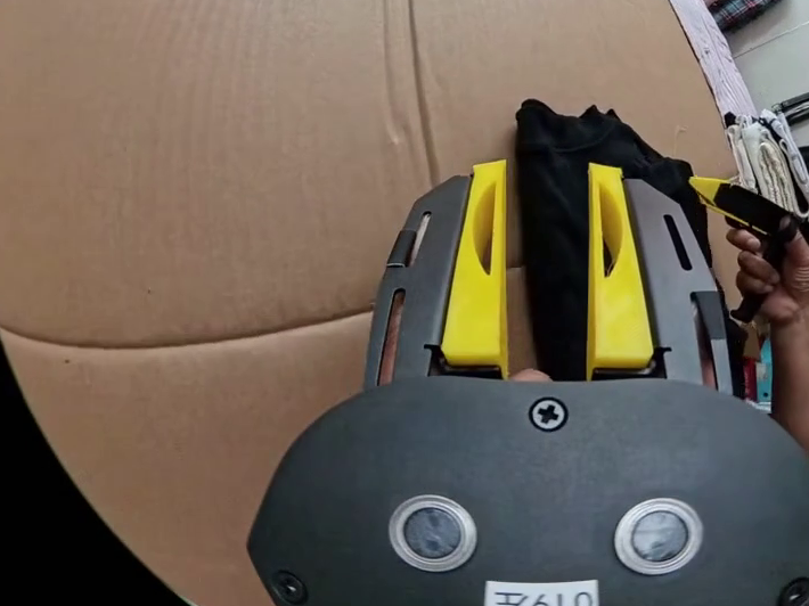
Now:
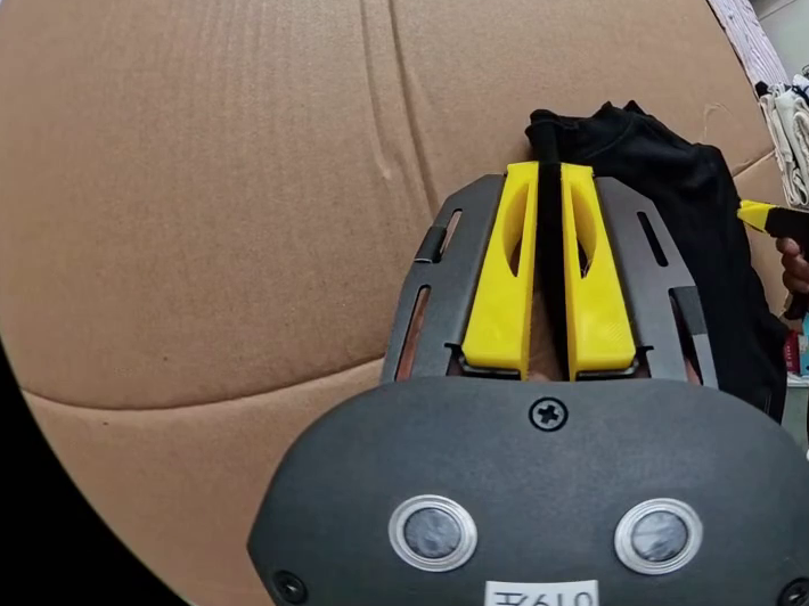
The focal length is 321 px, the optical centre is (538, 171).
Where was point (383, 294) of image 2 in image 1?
[381, 247]
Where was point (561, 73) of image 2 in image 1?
[550, 77]
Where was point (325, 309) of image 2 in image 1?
[324, 255]
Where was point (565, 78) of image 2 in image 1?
[554, 82]
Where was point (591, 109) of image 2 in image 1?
[578, 110]
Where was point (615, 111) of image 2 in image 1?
[599, 114]
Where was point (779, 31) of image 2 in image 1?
[751, 69]
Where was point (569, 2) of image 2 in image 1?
[561, 17]
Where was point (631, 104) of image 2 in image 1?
[611, 112]
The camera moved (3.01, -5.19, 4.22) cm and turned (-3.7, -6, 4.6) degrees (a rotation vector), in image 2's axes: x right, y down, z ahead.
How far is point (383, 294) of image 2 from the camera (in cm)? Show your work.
Match in image 1: (381, 247)
Lens distortion: too large to triangulate
Depth ≈ 28.6 cm
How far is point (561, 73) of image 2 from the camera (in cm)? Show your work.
Match in image 1: (550, 77)
Lens distortion: small
With the camera's turn undone = (550, 77) rotated by (3.7, 6, -4.6) degrees = (576, 51)
Disparity in y = 51 − 73 = -22 px
Pixels from centre = 51 − 171 = -120 px
Depth = (focal length × move down − pixels from centre × move ahead) / disparity = (321 × (-5.19) − (-120) × 4.22) / (-22) = (-1665.99 − (-506.4)) / (-22) = -1159.59 / (-22) = 52.7 cm
